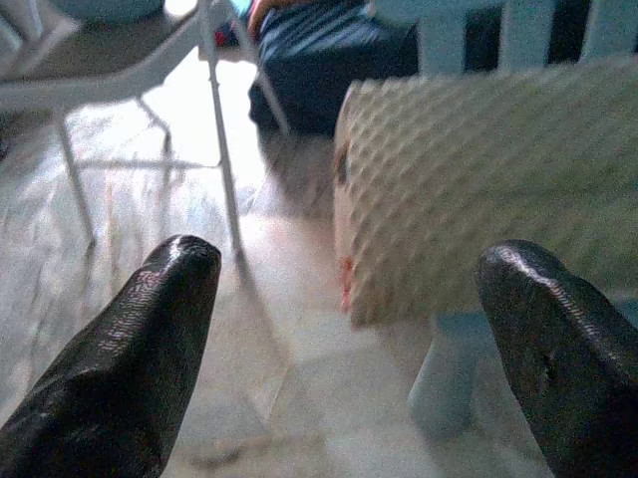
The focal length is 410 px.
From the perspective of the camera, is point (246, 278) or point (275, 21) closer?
point (246, 278)

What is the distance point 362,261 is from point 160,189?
33.71 inches

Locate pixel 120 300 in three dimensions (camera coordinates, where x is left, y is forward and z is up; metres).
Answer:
(0.035, 0.070, -0.010)

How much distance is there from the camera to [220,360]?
2.395 feet

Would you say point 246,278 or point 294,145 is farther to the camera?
point 294,145

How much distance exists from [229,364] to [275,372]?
0.088 m

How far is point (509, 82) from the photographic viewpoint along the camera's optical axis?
0.392m

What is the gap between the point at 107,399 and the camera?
56 millimetres

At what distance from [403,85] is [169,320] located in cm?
41.1

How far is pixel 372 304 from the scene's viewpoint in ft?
1.026

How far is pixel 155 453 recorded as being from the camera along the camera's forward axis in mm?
66

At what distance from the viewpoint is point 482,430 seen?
0.575 meters

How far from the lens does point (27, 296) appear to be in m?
0.910

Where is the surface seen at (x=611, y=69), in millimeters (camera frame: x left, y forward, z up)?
(-268, 376, 158)

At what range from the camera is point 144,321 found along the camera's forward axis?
0.213 ft

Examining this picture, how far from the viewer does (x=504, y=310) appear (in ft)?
0.290

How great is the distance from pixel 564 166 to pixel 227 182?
61.8 centimetres

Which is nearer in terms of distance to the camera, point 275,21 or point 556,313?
point 556,313

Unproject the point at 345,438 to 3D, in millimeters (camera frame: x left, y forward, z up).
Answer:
(-34, 607, -298)

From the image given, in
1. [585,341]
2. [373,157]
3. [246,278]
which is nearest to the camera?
[585,341]

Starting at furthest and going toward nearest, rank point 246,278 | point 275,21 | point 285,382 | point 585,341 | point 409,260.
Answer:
point 275,21, point 246,278, point 285,382, point 409,260, point 585,341

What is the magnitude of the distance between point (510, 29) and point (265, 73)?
612 millimetres

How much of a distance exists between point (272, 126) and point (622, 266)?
3.057 ft
